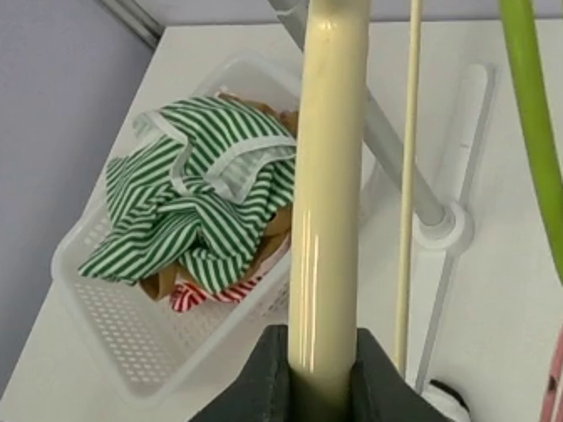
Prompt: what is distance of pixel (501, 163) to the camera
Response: 65.4 centimeters

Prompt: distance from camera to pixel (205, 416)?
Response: 9.3 centimeters

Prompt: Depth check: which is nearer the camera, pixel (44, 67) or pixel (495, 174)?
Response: pixel (495, 174)

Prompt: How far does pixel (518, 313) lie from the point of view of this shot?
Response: 58.1 centimeters

